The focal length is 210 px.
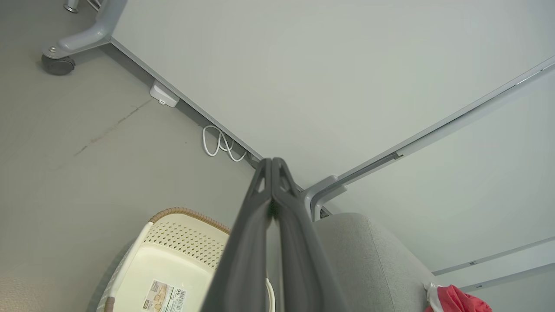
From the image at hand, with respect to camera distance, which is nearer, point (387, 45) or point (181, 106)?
point (387, 45)

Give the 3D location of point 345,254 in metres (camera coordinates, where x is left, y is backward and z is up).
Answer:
(-0.187, -0.587, -0.293)

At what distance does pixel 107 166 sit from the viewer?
504mm

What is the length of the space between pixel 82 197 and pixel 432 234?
1482 millimetres

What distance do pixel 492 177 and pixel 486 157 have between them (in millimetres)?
134

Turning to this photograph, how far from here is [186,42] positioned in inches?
24.78

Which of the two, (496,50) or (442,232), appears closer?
(496,50)

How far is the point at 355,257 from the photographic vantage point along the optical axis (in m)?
0.565

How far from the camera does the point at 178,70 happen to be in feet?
2.249

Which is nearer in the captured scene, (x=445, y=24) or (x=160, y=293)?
(x=160, y=293)

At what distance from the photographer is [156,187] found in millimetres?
569

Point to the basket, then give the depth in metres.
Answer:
(173, 260), 0.491 metres

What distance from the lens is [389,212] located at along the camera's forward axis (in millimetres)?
1056

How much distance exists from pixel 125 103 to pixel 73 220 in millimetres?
373

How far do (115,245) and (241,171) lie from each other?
19.17 inches

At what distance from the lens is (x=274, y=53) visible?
2.086 feet

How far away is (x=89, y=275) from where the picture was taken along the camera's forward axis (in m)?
0.377

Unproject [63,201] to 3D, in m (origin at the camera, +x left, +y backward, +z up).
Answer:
(0.435, -0.406, -0.104)
